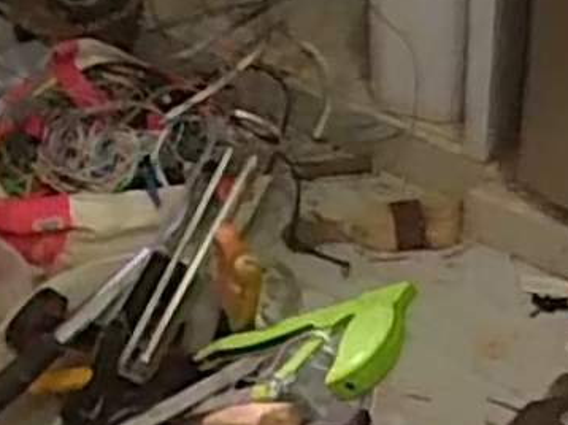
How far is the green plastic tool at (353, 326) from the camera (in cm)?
76.8
